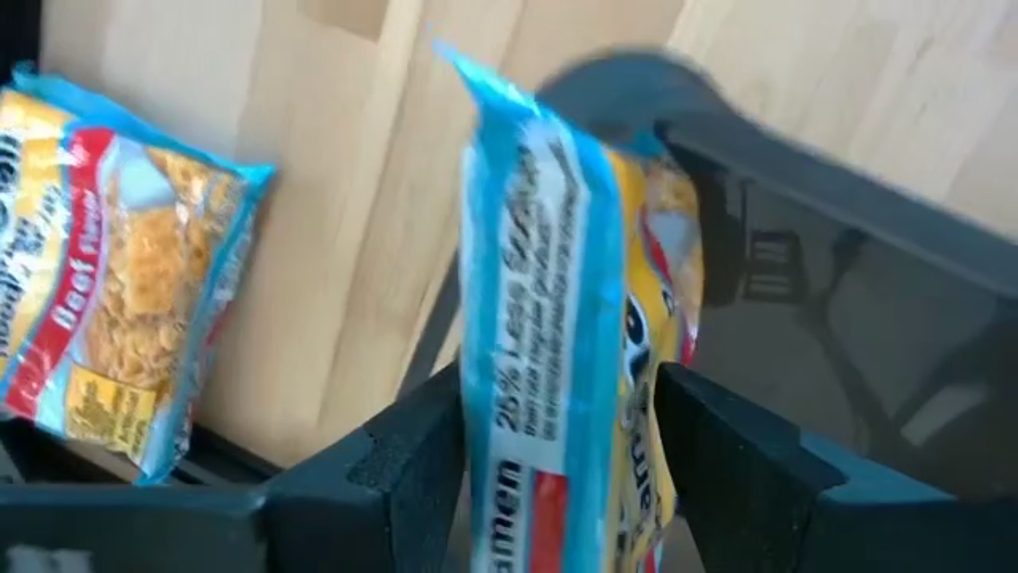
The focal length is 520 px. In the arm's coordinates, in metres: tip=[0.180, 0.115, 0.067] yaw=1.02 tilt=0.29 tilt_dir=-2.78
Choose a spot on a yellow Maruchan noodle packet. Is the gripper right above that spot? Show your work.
Yellow Maruchan noodle packet: at (547, 287)
Where the gripper would land: (561, 381)
Gap right in the picture ≈ 0.002 m
Gap up in the picture ≈ 0.026 m
Picture right, in the arm's axes = (cos(yaw), sin(yaw)) = (cos(1.02), sin(1.02)) = (0.523, 0.852)
Picture up, in the arm's axes = (-sin(yaw), cos(yaw)) = (-0.852, 0.523)
Move = gap right × picture right + gap up × picture up = 0.002 × (0.523, 0.852) + 0.026 × (-0.852, 0.523) = (-0.021, 0.015) m
New position = tip + move = (0.180, 0.115) + (-0.021, 0.015) = (0.159, 0.130) m
Distance to move = √((-0.021)² + 0.015²) = 0.026 m
Lined up (within 0.02 m)? 0.026 ≥ 0.02, so no
